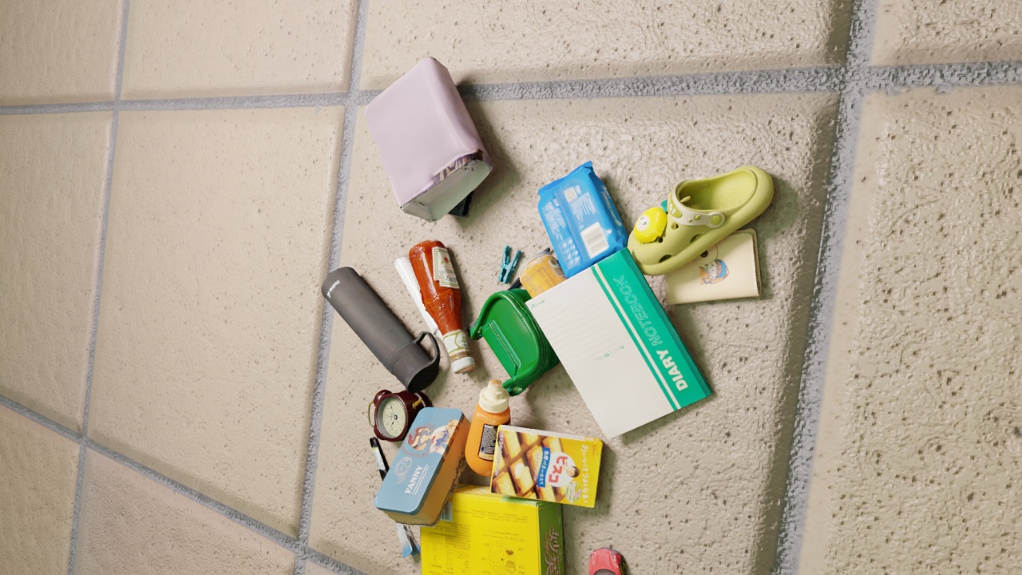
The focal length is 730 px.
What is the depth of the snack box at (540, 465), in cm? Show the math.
Opposite edges: (493, 458), (599, 473)
True size across the line of sight ≈ 14.2 cm
Apparent size = sqrt((599 - 493)^2 + (473 - 458)^2) = 107 px
Depth = focal length * true size / apparent size = 730 * 14.2 / 107 = 96.9 cm
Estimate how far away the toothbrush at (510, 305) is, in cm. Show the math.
Opposite edges: (547, 247), (547, 347)
True size across the line of sight ≈ 14.4 cm
Apparent size = 347 - 247 = 100 px
Depth = focal length * true size / apparent size = 730 * 14.4 / 100 = 105.1 cm
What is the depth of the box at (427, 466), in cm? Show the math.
Opposite edges: (456, 408), (399, 523)
True size across the line of sight ≈ 18.3 cm
Apparent size = sqrt((456 - 399)^2 + (523 - 408)^2) = 128 px
Depth = focal length * true size / apparent size = 730 * 18.3 / 128 = 104.4 cm
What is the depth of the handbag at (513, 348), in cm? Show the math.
Opposite edges: (488, 297), (541, 376)
True size across the line of sight ≈ 13.3 cm
Apparent size = sqrt((541 - 488)^2 + (376 - 297)^2) = 95 px
Depth = focal length * true size / apparent size = 730 * 13.3 / 95 = 102.2 cm
